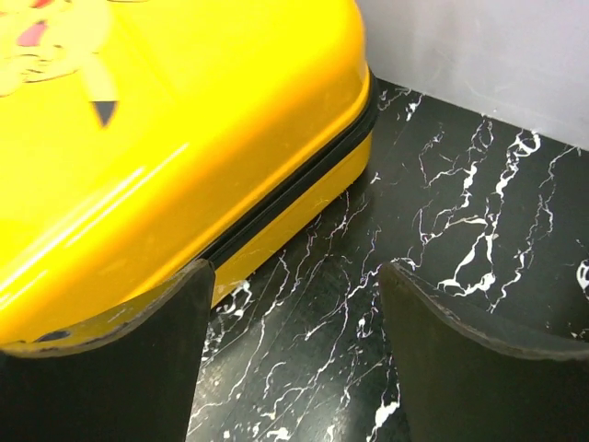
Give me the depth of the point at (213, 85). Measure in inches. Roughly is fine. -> 8
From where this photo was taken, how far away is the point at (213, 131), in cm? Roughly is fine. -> 21
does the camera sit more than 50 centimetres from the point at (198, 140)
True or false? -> false
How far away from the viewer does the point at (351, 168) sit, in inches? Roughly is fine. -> 14
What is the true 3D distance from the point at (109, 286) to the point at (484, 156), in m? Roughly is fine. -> 0.39
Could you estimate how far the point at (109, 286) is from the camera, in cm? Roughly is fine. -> 23
